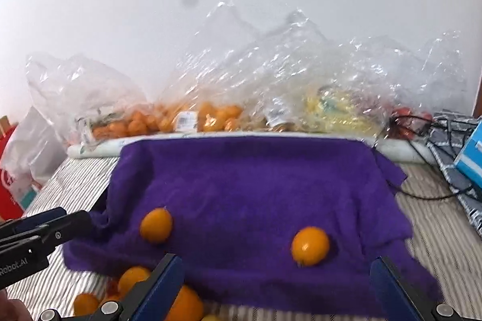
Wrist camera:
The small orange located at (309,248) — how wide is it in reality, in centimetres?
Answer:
3.2 centimetres.
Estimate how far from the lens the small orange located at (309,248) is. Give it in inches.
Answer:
7.9 inches.
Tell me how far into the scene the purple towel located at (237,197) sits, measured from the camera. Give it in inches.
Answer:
11.2 inches.
